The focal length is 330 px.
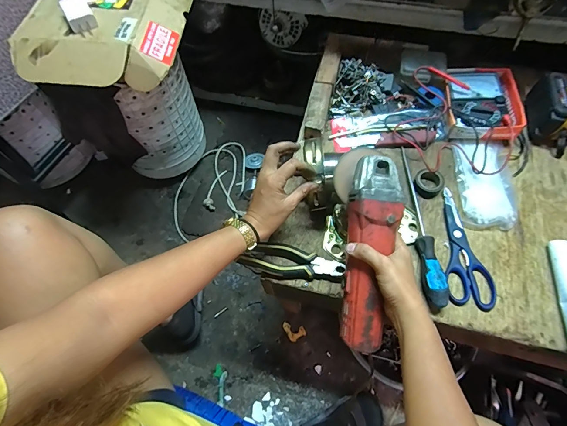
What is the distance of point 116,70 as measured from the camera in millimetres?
539

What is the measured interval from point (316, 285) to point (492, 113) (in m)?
0.47

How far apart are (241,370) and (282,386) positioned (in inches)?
3.97

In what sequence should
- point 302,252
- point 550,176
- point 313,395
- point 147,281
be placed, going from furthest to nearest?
point 313,395 → point 550,176 → point 302,252 → point 147,281

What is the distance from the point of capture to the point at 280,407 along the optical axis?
743 mm

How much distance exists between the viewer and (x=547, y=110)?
0.61 meters

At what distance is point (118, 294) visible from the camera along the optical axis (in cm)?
36.6

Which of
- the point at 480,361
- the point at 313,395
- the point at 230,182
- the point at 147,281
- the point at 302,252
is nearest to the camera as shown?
the point at 147,281

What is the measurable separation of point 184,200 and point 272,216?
0.59 meters

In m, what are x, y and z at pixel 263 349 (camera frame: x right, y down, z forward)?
(-0.047, 0.327, 0.793)

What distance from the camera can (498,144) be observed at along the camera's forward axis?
2.091 ft

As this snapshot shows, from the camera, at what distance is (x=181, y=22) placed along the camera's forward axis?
611 millimetres

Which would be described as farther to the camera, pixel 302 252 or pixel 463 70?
pixel 463 70

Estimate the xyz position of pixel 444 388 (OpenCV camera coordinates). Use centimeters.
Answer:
(16.1, 17.5, 33.2)

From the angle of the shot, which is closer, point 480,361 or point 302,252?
point 302,252

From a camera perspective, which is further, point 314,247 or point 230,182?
point 230,182

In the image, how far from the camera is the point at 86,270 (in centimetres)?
45.4

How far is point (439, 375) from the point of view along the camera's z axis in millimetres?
341

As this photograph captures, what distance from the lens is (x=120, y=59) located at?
21.17 inches

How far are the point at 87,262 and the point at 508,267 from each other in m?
0.64

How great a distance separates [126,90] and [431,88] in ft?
2.08

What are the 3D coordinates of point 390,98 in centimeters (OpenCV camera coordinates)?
(22.6, -24.1, 69.8)

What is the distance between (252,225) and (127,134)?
46.0 centimetres
